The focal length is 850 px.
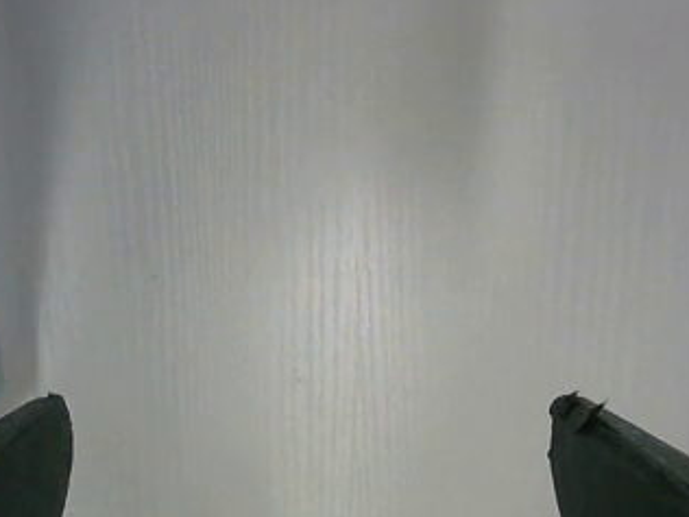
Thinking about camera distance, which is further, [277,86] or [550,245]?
[550,245]

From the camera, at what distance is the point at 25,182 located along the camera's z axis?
0.281 metres

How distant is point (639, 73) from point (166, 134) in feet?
0.511

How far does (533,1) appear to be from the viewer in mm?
275

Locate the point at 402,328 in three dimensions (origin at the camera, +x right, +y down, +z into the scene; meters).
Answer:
(0.021, 0.025, 0.306)

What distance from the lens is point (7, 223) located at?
0.285 m

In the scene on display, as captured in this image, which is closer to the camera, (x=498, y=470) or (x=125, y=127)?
(x=125, y=127)

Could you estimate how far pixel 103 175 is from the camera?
0.283 metres

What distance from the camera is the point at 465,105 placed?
0.930 feet

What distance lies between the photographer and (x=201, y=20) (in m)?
0.270

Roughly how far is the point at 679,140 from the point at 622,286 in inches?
2.10

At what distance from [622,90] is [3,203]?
0.685 feet

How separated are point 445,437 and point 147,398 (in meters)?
0.113

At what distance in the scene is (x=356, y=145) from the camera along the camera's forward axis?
28.5cm

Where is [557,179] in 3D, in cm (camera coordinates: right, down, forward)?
(7.2, -2.6, 29.3)

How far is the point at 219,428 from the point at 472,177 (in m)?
0.129

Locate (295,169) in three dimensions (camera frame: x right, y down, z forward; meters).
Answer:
(-0.017, -0.029, 0.286)

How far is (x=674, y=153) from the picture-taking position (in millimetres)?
293

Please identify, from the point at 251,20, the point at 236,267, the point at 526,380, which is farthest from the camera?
the point at 526,380

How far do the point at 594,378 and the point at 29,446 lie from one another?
0.239 meters

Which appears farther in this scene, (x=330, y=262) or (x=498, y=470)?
(x=498, y=470)

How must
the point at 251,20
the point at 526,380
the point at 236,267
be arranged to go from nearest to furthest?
the point at 251,20
the point at 236,267
the point at 526,380

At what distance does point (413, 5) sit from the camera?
0.896 ft
